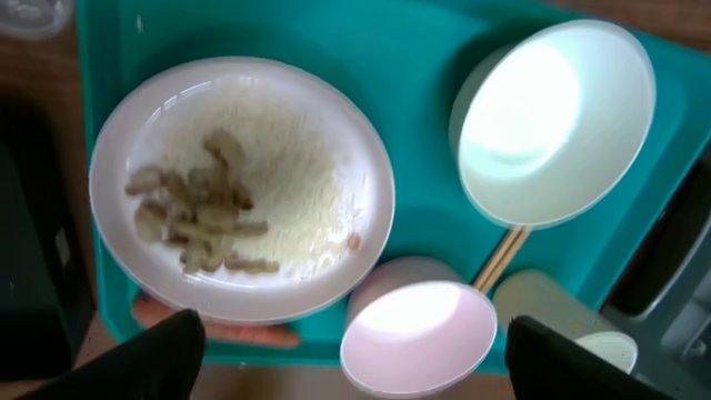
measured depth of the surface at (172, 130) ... 212mm
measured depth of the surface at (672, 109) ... 264mm
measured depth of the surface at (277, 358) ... 305mm
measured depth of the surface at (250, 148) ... 223mm
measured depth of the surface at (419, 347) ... 317mm
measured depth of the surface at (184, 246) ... 237mm
